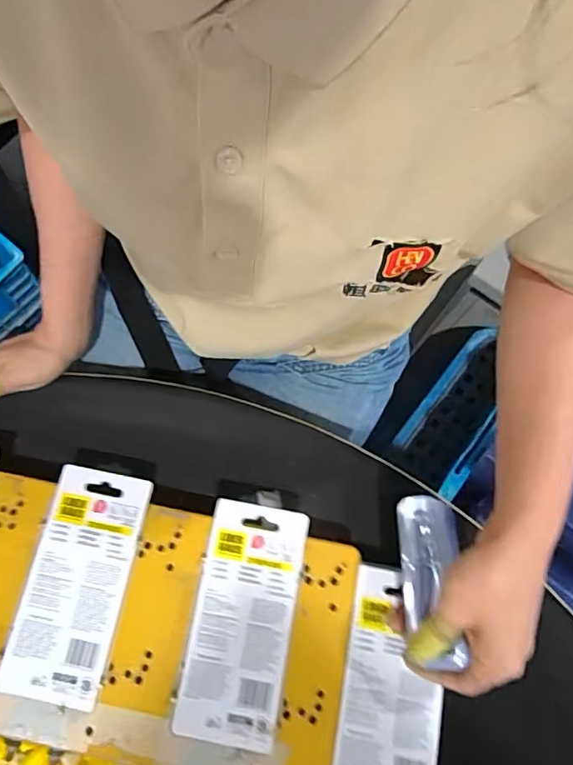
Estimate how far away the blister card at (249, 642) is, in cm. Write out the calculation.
Opposite edges: (267, 506), (219, 746)
Real size ≈ 17.6 cm
Size in the image = sqrt((267 - 219)^2 + (746 - 506)^2) = 245 px
Focal length ≈ 530 px
Depth = focal length * real size / size in the image = 530 * 17.6 / 245 = 38.1 cm
